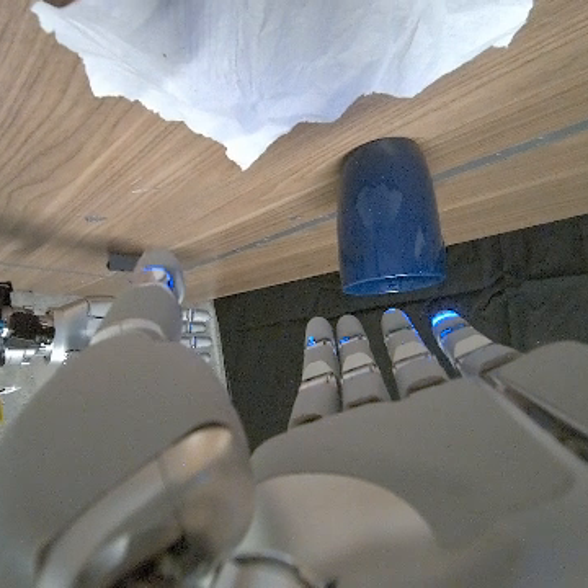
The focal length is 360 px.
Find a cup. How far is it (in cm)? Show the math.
Position in the image: (391, 213)
Opposite edges: (337, 220), (436, 212)
Size in pixels = sqrt((436 - 337)^2 + (220 - 212)^2) = 99 px
Physical size ≈ 7.7 cm
Distance = focal length * physical size / size in pixels = 360 * 7.7 / 99 = 28.0 cm
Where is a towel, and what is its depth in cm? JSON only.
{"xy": [281, 59], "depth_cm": 20.1}
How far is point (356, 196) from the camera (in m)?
0.293
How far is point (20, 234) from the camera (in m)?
0.448
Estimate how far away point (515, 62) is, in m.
0.217
